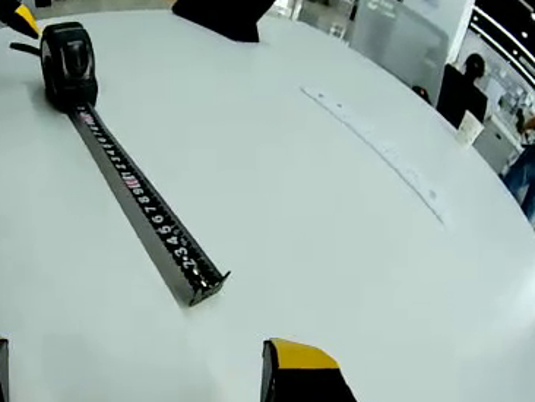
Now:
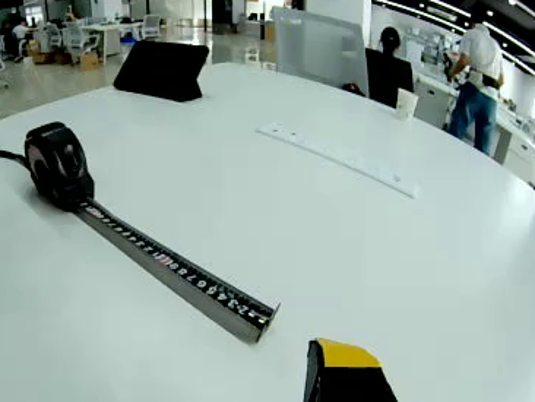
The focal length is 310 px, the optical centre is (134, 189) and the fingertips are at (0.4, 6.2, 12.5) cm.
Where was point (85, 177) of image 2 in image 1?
[90, 82]
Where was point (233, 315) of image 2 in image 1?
[175, 265]
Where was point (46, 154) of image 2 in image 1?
[53, 49]
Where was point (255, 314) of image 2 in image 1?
[199, 273]
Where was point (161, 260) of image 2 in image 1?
[128, 182]
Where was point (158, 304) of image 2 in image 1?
[110, 231]
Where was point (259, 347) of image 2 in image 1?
[192, 312]
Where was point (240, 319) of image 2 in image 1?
[180, 272]
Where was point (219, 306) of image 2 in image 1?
[165, 250]
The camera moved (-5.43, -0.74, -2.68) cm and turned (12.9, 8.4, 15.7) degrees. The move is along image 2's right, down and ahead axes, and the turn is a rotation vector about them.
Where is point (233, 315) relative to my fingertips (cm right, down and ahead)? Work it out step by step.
Match in image 1: (175, 265)
Lens distortion: too large to triangulate
Depth ≈ 19.7 cm
Right of the camera ≈ 6.9 cm
Down from the camera ≈ 8.8 cm
Offset = (right, down, depth) − fingertips = (6.9, 8.8, 19.7) − (0.4, 6.2, 12.5) = (6.5, 2.6, 7.2) cm
Would the fingertips close on that exact spot? no
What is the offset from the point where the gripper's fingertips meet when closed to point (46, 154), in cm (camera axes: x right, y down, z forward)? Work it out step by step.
Match in image 1: (53, 49)
Lens distortion: too large to triangulate
Depth ≈ 32.2 cm
Right of the camera ≈ -9.6 cm
Down from the camera ≈ -3.8 cm
Offset = (right, down, depth) − fingertips = (-9.6, -3.8, 32.2) − (0.4, 6.2, 12.5) = (-10.0, -10.0, 19.7) cm
Would the fingertips close on that exact spot? no
